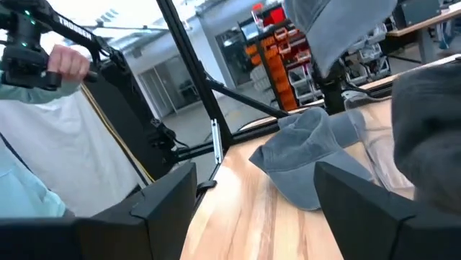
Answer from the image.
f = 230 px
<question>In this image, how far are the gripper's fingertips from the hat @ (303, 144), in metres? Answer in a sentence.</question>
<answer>The gap from the gripper tips to the hat @ (303, 144) is around 0.330 metres.</answer>
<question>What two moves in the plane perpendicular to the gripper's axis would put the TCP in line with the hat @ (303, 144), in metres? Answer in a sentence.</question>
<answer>The alignment correction needed for the hat @ (303, 144) in the gripper frame is 0.117 metres to the right and 0.113 metres down.</answer>
